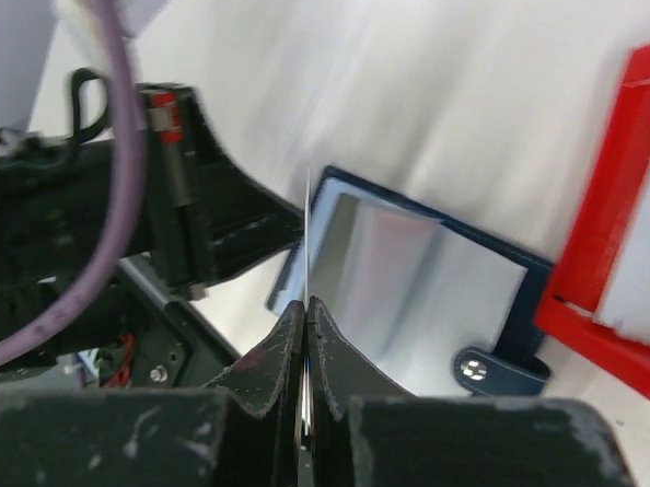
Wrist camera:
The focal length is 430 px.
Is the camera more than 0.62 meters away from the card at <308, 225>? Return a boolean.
false

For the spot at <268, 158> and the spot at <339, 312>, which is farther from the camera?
spot at <268, 158>

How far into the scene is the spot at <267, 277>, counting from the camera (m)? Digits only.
0.306

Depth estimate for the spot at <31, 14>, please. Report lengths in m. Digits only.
0.479

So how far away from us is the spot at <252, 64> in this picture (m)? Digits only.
0.312

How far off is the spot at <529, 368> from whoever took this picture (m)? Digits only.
0.208

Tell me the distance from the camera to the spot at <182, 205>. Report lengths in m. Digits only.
0.193

